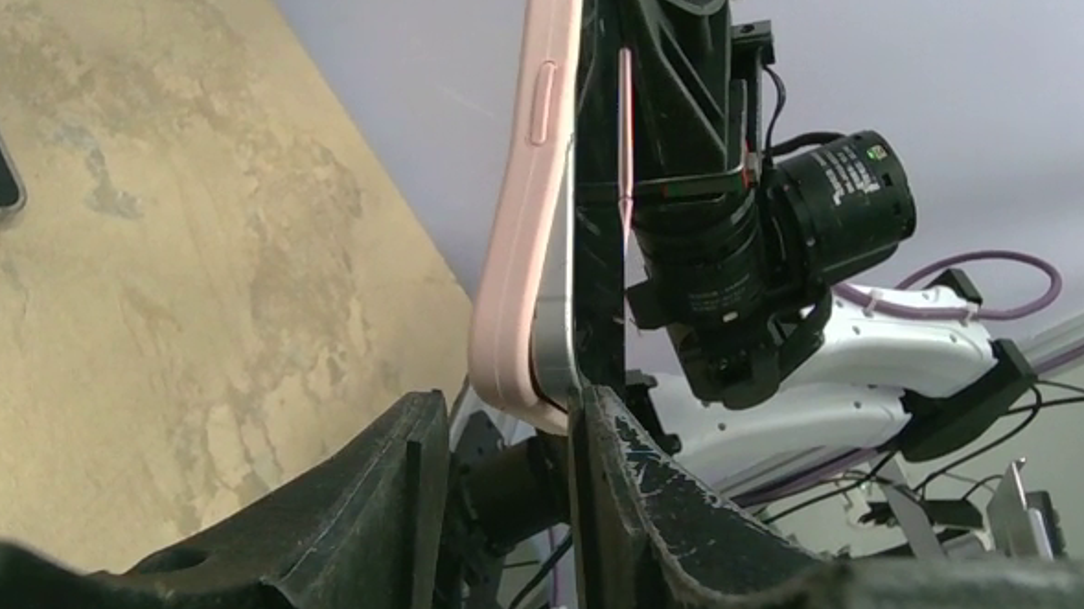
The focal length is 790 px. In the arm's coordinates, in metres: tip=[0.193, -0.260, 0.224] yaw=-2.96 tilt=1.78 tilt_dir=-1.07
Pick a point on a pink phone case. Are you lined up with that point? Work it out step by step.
Pink phone case: pixel (553, 17)
Where the gripper would land if lowered straight down: (509, 406)
Offset right in the image ≈ -0.049 m (measured parallel to the ground, though from here the point appears right of the landing spot)
Offset up in the image ≈ 0.042 m
Image right, in the arm's axes = (cos(yaw), sin(yaw)) = (cos(-2.96), sin(-2.96)) = (-0.984, -0.181)
Image up, in the arm's axes = (-sin(yaw), cos(yaw)) = (0.181, -0.984)
Move = offset right × image right + offset up × image up = -0.049 × (-0.984, -0.181) + 0.042 × (0.181, -0.984) = (0.056, -0.032) m
New position = tip + move = (0.193, -0.260) + (0.056, -0.032) = (0.249, -0.292) m
Length of the move = √(0.056² + (-0.032)²) = 0.064 m
Lined up (within 0.02 m)? 0.064 ≥ 0.02, so no
